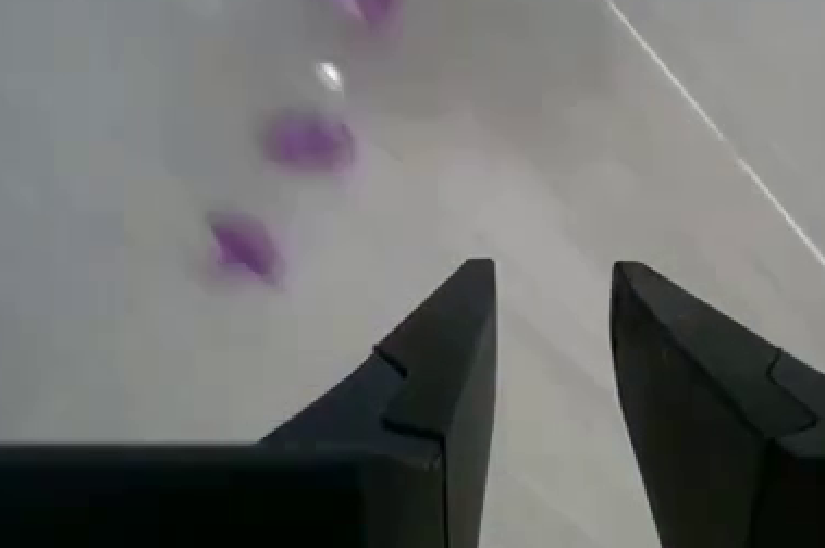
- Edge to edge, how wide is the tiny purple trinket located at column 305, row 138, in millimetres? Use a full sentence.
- The tiny purple trinket located at column 305, row 138 is approximately 16 millimetres in width.
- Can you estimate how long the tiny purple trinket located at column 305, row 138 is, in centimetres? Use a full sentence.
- The longest measurement of the tiny purple trinket located at column 305, row 138 is around 2.4 centimetres.
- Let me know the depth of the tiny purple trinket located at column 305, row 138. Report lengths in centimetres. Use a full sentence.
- In camera coordinates, the tiny purple trinket located at column 305, row 138 has a depth of 19.1 centimetres.
